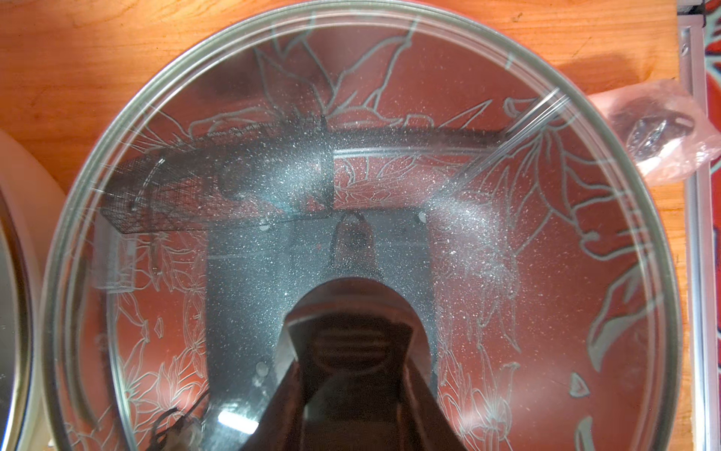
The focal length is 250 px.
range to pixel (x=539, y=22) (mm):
211
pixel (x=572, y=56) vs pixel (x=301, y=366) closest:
pixel (x=301, y=366)
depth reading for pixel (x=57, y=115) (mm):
220
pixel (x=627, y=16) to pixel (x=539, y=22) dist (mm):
73
